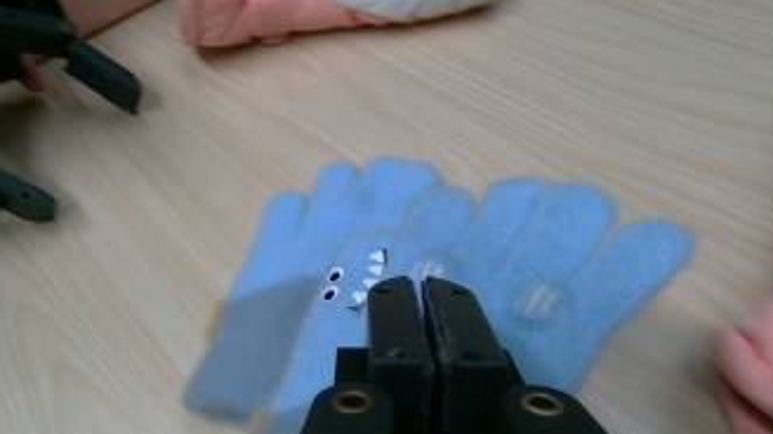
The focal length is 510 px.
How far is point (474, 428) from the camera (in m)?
0.077
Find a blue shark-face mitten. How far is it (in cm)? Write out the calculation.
Pixel: (359, 201)
Endpoints: (187, 404), (382, 159)
Span in pixels = sqrt((382 - 187)^2 + (404 - 159)^2) = 313 px
Physical span ≈ 13.5 cm
Distance from the camera = focal length * physical span / span in pixels = 510 * 13.5 / 313 = 22.0 cm
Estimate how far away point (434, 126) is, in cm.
25.0
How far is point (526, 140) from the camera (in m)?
0.238
